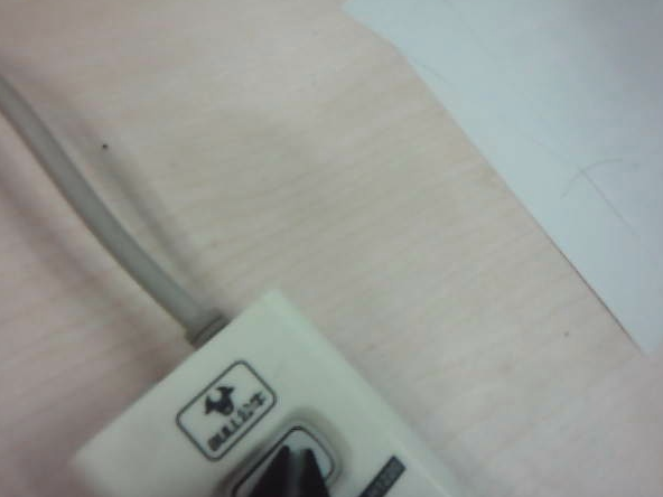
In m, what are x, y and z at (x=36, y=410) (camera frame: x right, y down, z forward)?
(-0.073, 0.040, 0.129)

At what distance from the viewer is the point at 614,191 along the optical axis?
0.20 m

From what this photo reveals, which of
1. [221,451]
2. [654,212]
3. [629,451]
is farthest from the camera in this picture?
[654,212]

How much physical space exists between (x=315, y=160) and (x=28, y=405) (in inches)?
4.22

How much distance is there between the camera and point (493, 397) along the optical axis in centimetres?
15.5

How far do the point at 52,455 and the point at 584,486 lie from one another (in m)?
0.15

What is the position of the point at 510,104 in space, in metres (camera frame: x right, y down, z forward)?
(0.071, -0.057, 0.201)

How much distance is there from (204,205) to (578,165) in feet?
0.47

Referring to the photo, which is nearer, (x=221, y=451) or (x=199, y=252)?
(x=221, y=451)

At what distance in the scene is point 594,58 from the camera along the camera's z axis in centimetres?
22.1

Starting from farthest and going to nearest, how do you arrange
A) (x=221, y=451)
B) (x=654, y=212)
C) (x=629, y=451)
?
(x=654, y=212), (x=629, y=451), (x=221, y=451)

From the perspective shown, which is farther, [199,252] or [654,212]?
[654,212]

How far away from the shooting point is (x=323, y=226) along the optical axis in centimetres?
16.4

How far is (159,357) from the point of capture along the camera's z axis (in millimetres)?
139

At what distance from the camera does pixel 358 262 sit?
0.16 metres

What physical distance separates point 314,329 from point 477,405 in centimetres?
6.6

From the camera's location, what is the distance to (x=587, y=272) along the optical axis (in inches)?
7.06

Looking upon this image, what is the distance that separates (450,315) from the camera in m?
0.16

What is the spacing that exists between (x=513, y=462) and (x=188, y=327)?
0.10m

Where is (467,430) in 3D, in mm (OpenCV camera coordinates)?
(40, 54, 150)

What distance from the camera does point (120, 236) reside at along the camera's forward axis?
139 mm

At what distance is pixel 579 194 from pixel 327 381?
0.13 meters

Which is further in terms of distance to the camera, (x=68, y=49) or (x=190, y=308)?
(x=68, y=49)
